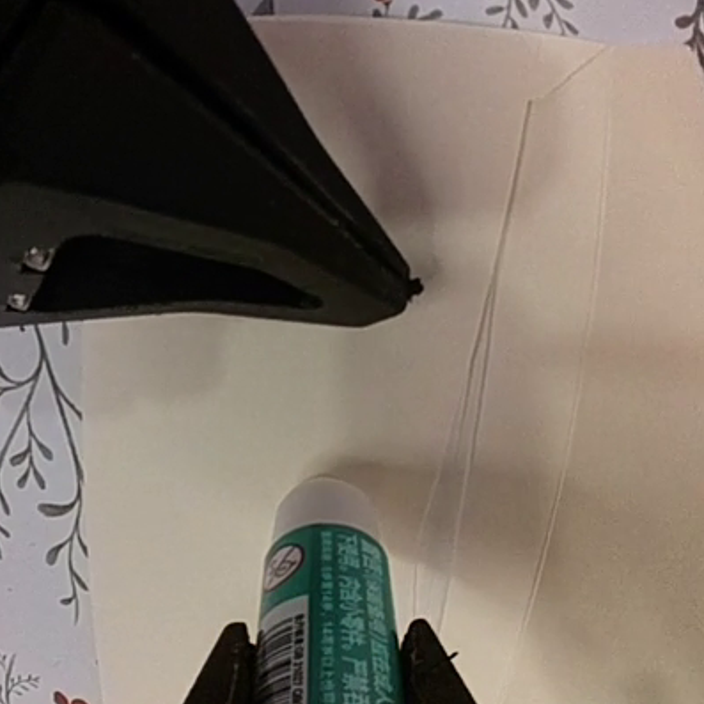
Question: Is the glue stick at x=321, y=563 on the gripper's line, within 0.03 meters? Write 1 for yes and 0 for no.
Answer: 1

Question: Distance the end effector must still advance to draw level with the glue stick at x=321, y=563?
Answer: 7 millimeters from the fingertips.

